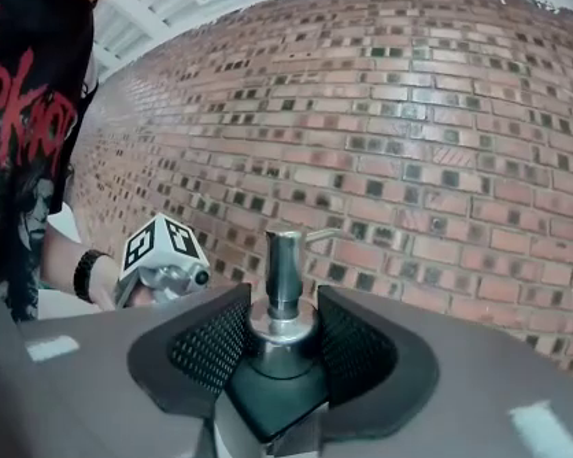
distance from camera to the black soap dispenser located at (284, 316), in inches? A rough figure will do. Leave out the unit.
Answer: 4
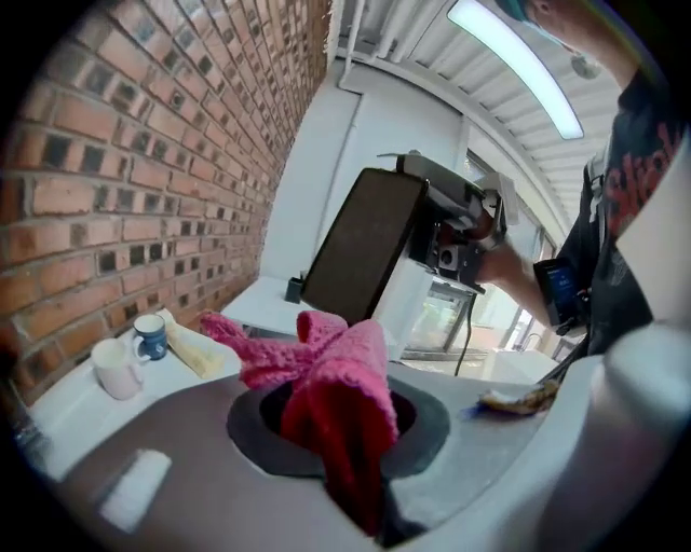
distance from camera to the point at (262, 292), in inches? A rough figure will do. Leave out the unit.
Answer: 33
